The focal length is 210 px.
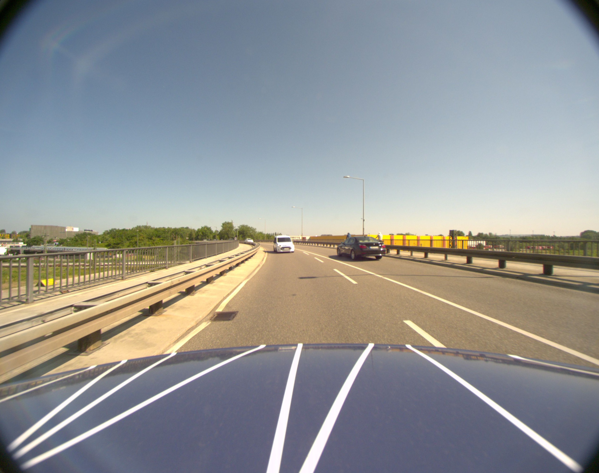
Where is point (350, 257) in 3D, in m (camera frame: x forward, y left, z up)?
(13.43, -3.16, -1.16)

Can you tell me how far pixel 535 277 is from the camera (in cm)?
681

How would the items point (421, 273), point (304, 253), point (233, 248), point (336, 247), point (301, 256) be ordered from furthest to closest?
1. point (336, 247)
2. point (233, 248)
3. point (304, 253)
4. point (301, 256)
5. point (421, 273)

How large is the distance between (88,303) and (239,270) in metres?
5.68

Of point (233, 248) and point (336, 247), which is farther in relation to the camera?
point (336, 247)

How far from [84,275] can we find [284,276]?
19.9ft

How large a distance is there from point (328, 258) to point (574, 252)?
11.3 metres

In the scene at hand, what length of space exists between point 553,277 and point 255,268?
11.3 meters

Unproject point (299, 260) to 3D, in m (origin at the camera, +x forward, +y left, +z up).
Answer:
(15.21, 0.09, -1.54)

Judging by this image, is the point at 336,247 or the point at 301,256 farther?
the point at 336,247

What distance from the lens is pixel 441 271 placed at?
8870 mm

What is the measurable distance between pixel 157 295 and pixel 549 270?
393 inches

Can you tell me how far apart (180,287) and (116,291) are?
3201mm

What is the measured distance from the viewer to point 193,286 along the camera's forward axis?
16.3 ft

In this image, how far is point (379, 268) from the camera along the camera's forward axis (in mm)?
10295

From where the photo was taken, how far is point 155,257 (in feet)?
27.1

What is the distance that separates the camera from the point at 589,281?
6.00 metres

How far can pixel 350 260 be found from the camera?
14.0 m

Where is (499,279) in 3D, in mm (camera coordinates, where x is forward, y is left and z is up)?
(7015, -6640, -1353)

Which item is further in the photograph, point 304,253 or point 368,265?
point 304,253

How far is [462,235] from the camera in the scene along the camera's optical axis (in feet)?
55.0

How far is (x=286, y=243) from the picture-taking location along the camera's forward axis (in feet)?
69.0

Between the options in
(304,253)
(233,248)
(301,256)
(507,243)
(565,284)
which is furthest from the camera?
(233,248)
